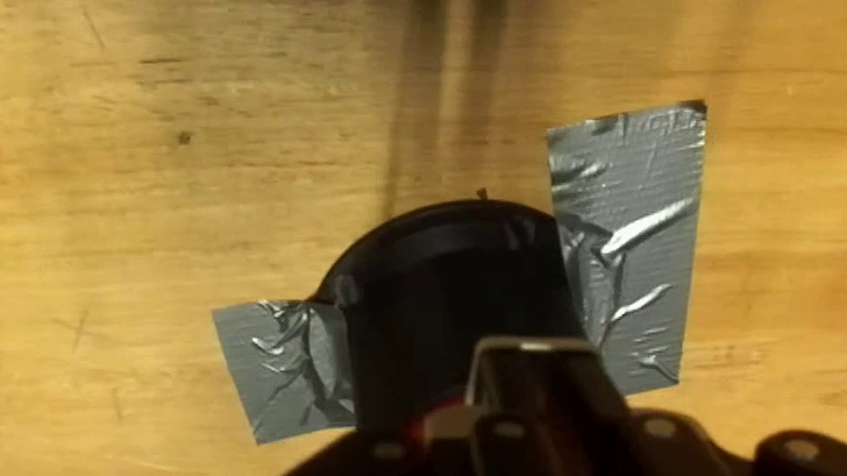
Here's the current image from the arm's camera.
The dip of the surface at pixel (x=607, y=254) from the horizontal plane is 7°.
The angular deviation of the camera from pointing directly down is 36°.
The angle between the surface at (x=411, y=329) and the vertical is 4°.
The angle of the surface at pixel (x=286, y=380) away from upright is 87°.
